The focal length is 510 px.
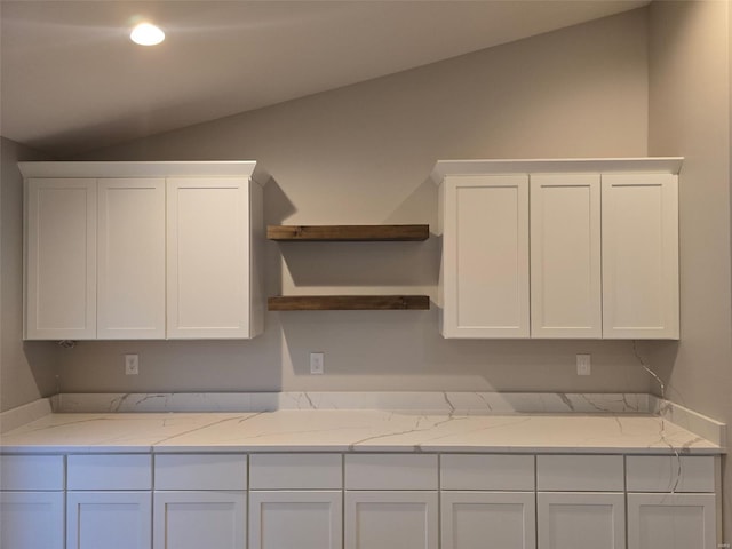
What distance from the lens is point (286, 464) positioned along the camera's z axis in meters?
2.18

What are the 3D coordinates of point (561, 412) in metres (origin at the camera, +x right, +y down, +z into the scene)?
(1.02, 0.72, 2.70)

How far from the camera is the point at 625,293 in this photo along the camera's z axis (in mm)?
2398

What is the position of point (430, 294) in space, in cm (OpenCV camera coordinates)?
(35, 11, 276)

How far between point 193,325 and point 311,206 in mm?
871

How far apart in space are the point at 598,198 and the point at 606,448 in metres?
1.12

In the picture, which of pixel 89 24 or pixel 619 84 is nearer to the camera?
pixel 89 24

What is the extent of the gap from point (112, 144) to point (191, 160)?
16.9 inches

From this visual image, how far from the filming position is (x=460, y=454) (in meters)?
2.16

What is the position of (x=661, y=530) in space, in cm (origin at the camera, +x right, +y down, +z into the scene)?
(122, 106, 212)

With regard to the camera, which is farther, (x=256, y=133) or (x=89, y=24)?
(x=256, y=133)

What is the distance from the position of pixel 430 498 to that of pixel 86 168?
2.21 m

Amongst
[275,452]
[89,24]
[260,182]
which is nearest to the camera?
[89,24]

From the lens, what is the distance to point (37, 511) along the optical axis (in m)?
2.20

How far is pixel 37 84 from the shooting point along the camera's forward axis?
2084 millimetres

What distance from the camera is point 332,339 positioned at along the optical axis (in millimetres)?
2773

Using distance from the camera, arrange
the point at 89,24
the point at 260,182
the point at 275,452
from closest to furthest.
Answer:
the point at 89,24, the point at 275,452, the point at 260,182

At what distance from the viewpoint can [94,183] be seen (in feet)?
8.21

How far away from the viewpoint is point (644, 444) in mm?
2141

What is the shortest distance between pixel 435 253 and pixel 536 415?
0.99 meters

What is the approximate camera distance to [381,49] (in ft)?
8.07

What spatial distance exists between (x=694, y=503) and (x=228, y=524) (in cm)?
195

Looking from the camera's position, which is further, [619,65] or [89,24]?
[619,65]
